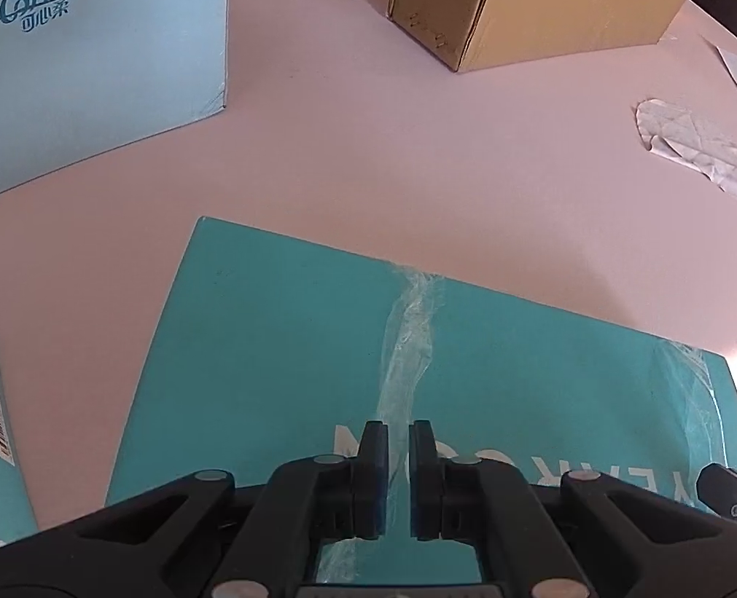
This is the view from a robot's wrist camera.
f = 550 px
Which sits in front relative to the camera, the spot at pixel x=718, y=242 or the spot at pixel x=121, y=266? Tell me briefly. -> It's the spot at pixel x=121, y=266.
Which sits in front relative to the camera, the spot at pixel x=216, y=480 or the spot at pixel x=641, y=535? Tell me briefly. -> It's the spot at pixel x=641, y=535.
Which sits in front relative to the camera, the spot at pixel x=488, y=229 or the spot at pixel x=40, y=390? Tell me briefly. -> It's the spot at pixel x=40, y=390.
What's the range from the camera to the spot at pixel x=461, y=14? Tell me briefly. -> Roughly 41.1 centimeters from the viewpoint.
